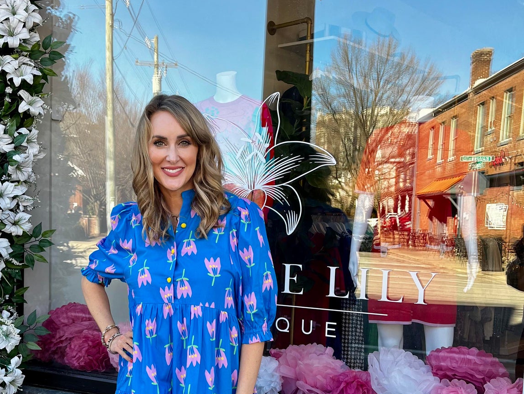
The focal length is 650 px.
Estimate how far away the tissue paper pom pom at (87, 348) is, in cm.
332.8
